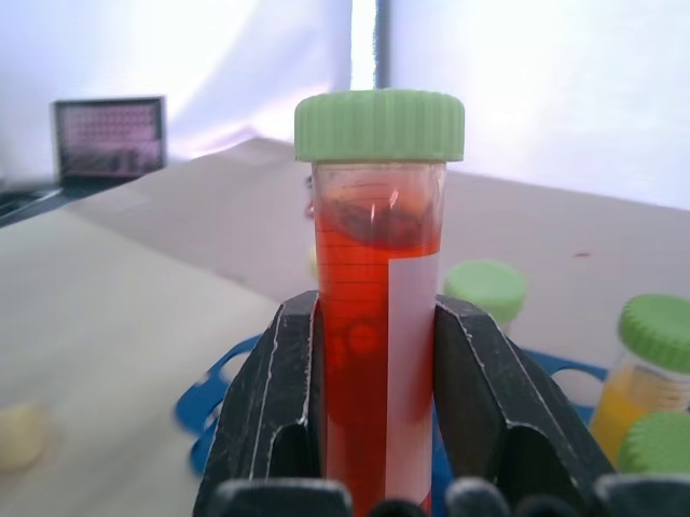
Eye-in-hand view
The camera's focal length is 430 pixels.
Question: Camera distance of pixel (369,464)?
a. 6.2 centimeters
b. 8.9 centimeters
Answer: b.

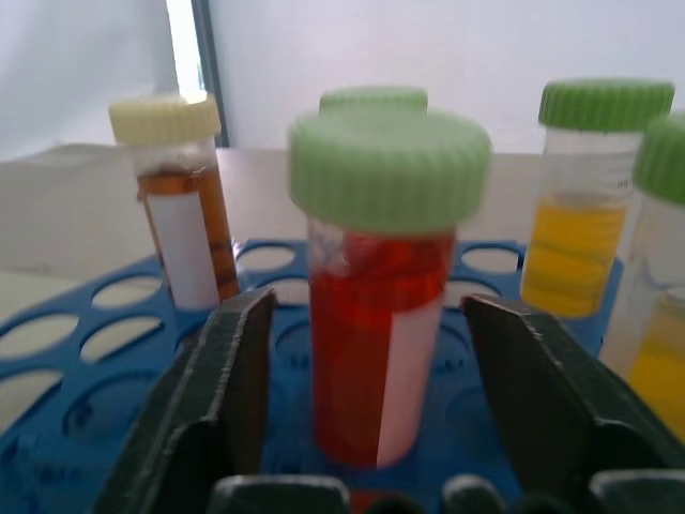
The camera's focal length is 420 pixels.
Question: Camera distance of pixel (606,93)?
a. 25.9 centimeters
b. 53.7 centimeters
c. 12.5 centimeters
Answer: c.

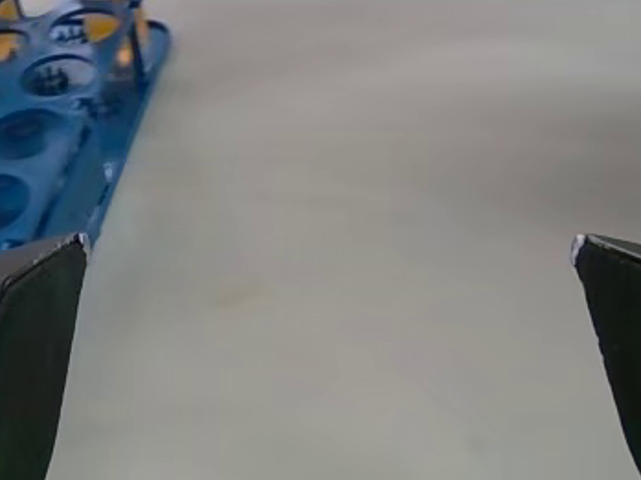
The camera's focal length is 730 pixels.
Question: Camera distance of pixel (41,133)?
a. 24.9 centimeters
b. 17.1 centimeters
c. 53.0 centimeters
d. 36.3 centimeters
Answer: a.

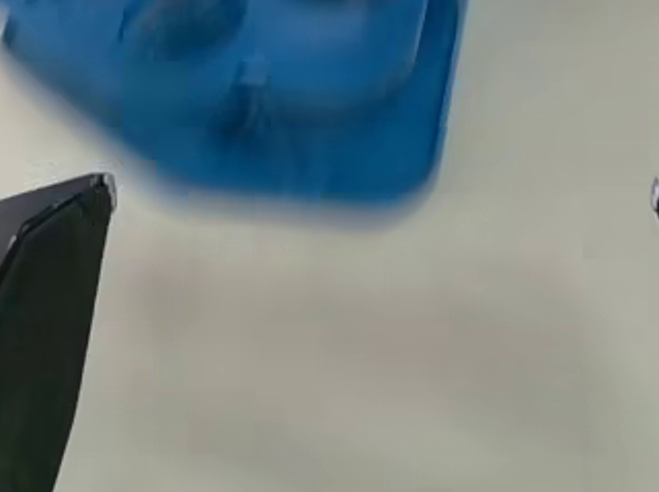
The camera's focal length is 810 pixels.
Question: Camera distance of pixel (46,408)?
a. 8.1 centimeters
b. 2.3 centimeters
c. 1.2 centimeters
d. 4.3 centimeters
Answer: a.

